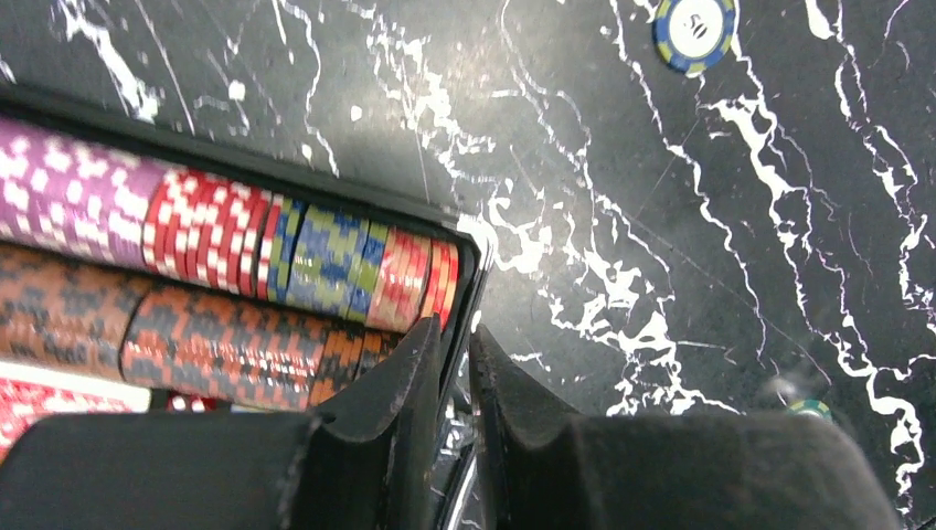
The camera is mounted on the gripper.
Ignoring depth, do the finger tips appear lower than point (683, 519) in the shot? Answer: no
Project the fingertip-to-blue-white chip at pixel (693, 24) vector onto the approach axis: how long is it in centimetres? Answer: around 14.5 cm
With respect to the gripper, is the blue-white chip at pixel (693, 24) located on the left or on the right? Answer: right
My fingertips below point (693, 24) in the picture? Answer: yes
